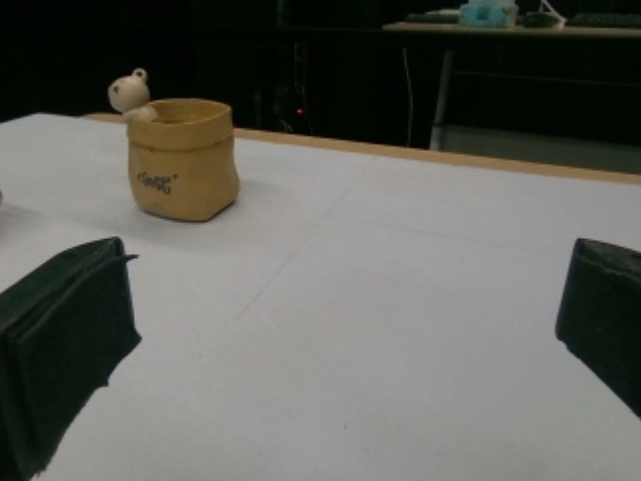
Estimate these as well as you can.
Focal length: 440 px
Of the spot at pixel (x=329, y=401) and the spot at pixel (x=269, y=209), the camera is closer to the spot at pixel (x=329, y=401).
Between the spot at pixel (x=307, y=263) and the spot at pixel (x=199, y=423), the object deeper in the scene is the spot at pixel (x=307, y=263).
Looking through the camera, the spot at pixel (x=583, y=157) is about 156.2 cm away.
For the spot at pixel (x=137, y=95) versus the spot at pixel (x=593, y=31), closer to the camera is the spot at pixel (x=137, y=95).
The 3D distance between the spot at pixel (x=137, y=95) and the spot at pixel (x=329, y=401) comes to 24.1 cm.
